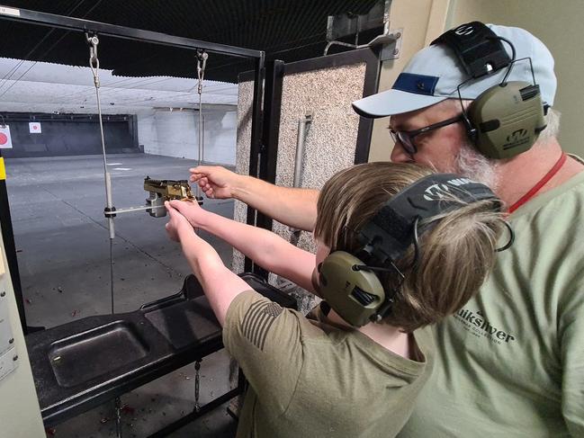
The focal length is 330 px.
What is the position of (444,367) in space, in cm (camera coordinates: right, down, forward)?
(28, 27, 61)

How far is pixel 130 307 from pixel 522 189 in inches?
98.4

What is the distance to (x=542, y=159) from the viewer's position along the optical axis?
55cm

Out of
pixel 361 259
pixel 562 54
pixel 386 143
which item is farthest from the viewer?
pixel 386 143

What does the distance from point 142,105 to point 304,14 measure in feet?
27.8

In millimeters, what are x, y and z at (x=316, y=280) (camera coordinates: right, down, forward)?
(42, 106, 570)

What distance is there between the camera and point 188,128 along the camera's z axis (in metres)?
12.1

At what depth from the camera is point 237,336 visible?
482 mm

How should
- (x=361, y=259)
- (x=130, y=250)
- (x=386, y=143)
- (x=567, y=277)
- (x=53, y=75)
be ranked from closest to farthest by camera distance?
(x=361, y=259)
(x=567, y=277)
(x=386, y=143)
(x=130, y=250)
(x=53, y=75)

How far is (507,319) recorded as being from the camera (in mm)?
536

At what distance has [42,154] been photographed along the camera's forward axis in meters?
11.9

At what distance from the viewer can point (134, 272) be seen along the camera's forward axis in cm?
293

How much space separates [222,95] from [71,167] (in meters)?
5.15

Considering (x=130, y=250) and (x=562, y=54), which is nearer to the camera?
(x=562, y=54)

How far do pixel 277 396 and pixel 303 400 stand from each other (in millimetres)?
37

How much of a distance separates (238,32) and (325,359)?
2.84 metres

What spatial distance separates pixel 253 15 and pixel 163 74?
7.98 ft

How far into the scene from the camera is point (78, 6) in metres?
2.19

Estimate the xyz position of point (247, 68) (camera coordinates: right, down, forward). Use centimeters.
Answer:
(-54, -183, 402)

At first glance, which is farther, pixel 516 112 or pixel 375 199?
pixel 516 112

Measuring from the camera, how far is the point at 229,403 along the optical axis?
159cm

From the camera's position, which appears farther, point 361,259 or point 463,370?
point 463,370

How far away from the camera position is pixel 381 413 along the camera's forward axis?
468mm
